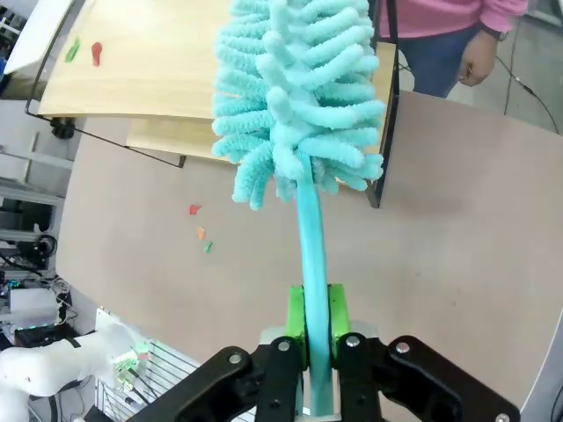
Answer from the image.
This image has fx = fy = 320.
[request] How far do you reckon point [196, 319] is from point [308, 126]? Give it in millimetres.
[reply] 549 millimetres
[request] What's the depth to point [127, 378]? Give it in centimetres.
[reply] 75.2 centimetres
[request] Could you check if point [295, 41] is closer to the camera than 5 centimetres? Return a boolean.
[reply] false
